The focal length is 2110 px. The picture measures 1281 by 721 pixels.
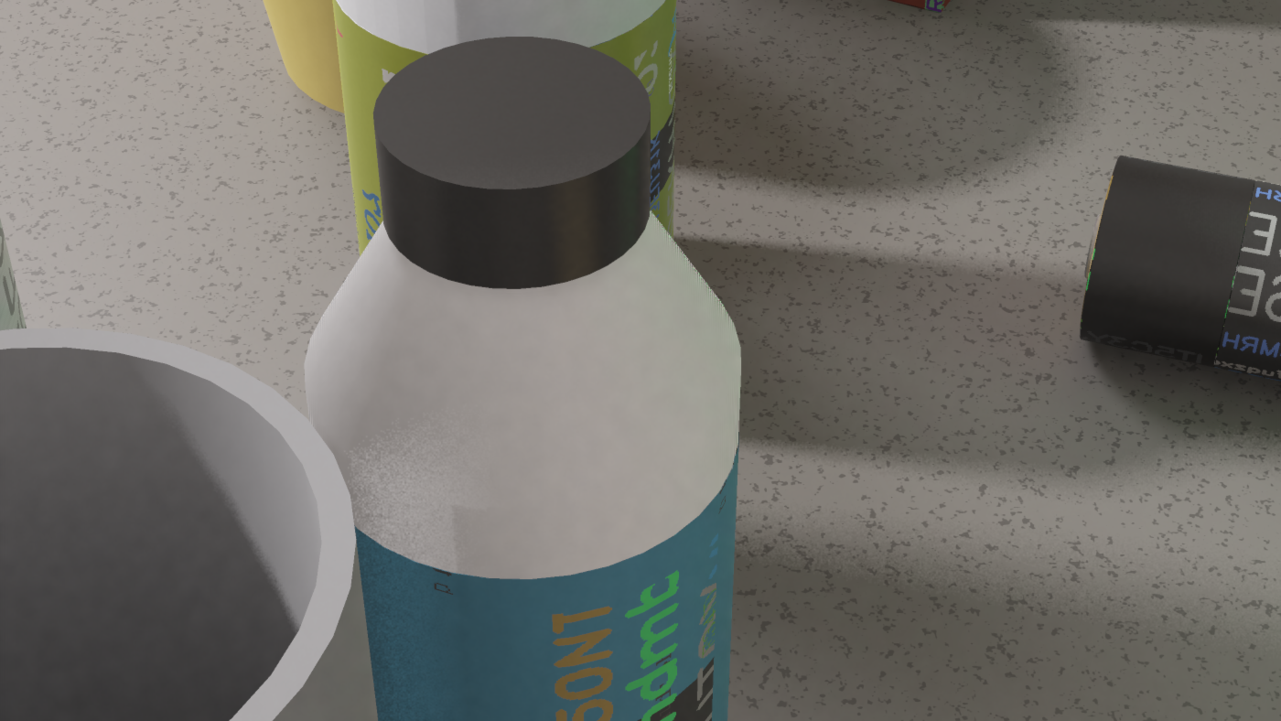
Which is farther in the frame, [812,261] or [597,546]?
[812,261]

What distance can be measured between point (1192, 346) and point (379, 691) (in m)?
0.164

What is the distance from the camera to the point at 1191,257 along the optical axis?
35.0 cm

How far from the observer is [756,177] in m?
0.415

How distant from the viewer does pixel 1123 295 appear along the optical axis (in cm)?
35.5

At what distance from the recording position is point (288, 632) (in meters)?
0.218

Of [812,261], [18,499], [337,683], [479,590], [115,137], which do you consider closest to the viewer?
[337,683]

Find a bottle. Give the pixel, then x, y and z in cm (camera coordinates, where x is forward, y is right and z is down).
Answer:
[532,404], at (22.9, -1.2, 0.5)

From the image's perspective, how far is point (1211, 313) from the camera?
0.351 m

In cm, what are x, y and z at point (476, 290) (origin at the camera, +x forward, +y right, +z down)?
(22.7, -1.8, -0.8)

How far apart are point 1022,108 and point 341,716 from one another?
285 millimetres

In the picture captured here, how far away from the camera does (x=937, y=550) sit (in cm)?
33.6

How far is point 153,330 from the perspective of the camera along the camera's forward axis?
379 mm

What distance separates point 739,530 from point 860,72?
14.0 centimetres

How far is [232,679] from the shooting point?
0.231 meters

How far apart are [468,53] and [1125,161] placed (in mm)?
163

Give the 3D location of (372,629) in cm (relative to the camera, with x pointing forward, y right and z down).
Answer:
(25.4, -3.2, 3.2)

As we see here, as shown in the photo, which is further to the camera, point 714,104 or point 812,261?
point 714,104
